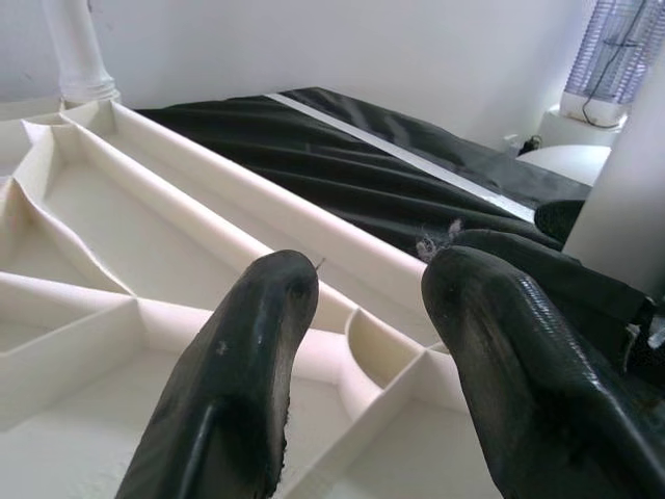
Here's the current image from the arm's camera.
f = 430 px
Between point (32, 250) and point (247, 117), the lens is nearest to point (32, 250).
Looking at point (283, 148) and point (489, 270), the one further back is point (283, 148).
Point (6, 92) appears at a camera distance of 35.2 cm.
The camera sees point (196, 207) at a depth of 28.1 cm.
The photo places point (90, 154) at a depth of 35.5 cm.
